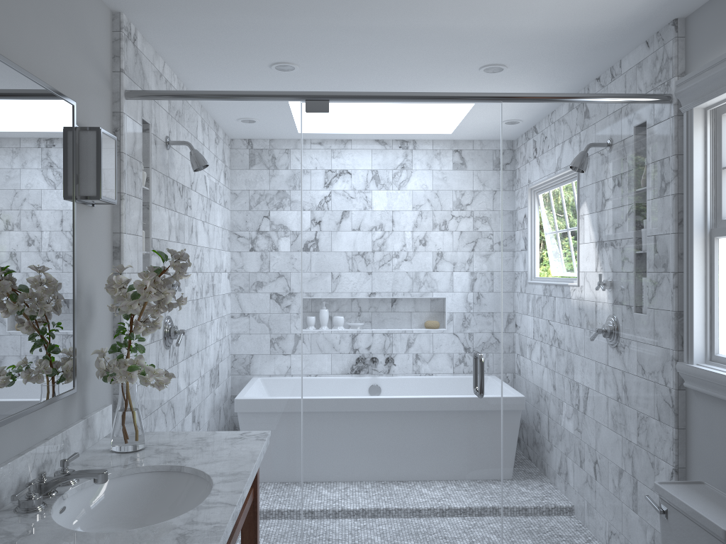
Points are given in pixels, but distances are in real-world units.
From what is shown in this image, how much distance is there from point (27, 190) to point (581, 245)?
5326 millimetres

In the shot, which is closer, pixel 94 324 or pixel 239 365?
pixel 94 324

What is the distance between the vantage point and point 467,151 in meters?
7.69

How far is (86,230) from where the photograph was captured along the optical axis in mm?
2268

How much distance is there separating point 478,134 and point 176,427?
4823mm

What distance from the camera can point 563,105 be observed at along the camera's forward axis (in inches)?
280

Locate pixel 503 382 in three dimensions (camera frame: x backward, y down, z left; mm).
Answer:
(-6282, 1102, -1406)

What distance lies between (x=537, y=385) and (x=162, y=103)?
4778mm

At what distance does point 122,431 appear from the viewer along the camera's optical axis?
7.13 ft

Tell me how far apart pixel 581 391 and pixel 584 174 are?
7.55ft

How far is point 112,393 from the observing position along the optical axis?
2.52 meters

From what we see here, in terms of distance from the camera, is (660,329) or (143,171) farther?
(143,171)

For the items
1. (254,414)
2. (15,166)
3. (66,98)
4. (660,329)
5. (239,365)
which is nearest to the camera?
(15,166)

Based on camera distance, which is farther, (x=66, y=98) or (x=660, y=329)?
(x=660, y=329)

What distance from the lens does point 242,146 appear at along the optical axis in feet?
25.5

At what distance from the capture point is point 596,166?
6.40 m

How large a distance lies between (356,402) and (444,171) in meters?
3.25

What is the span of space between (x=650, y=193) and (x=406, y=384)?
2965 millimetres

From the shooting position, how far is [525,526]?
5.01m

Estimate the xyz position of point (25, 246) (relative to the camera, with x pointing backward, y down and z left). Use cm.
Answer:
(-178, -7, 95)

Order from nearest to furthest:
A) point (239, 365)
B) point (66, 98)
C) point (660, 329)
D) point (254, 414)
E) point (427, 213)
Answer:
point (66, 98) < point (660, 329) < point (254, 414) < point (239, 365) < point (427, 213)

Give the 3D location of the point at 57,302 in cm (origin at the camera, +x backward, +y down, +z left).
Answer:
(-197, 9, 96)

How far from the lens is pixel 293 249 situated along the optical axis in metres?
7.10
